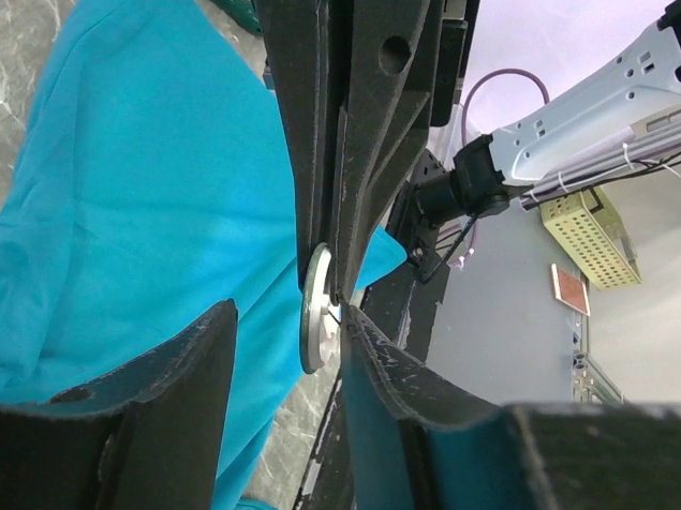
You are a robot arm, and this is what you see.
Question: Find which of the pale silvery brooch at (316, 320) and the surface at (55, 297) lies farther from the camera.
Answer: It would be the surface at (55, 297).

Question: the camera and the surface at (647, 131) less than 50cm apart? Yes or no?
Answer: no

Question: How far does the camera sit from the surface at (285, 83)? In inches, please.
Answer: Somewhere near 5.2in.

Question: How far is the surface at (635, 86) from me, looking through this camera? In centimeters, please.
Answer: The depth is 40.6cm.

